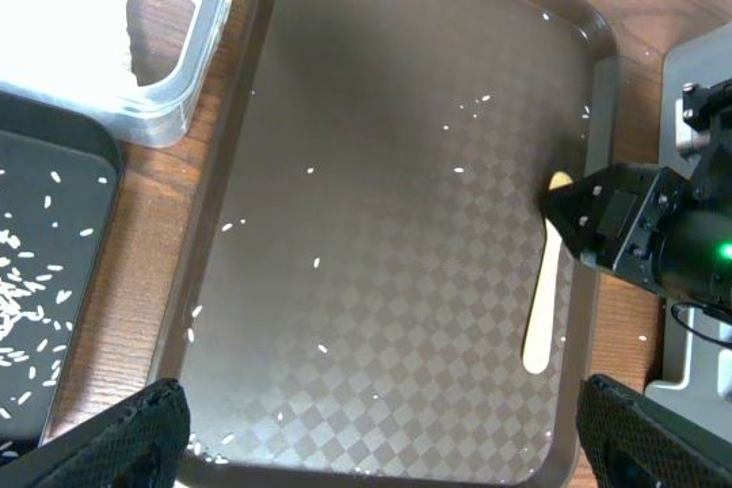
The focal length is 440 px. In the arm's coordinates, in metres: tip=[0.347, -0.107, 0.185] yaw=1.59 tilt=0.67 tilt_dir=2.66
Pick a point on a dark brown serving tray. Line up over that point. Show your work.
Dark brown serving tray: at (353, 298)
Going straight down, the gripper lands at: (265, 334)
Offset right in the image ≈ 0.056 m
Offset up in the image ≈ 0.022 m
Image right, in the arm's axes = (cos(yaw), sin(yaw)) = (cos(1.59), sin(1.59)) = (-0.019, 1.000)
Image up, in the arm's axes = (-sin(yaw), cos(yaw)) = (-1.000, -0.019)
Move = offset right × image right + offset up × image up = 0.056 × (-0.019, 1.000) + 0.022 × (-1.000, -0.019) = (-0.023, 0.056) m
Target = tip + move = (0.347, -0.107) + (-0.023, 0.056) = (0.324, -0.051) m
Length of the move = √((-0.023)² + 0.056²) = 0.061 m
Lined up to begin with (within 0.02 m)? 0.061 ≥ 0.02, so no
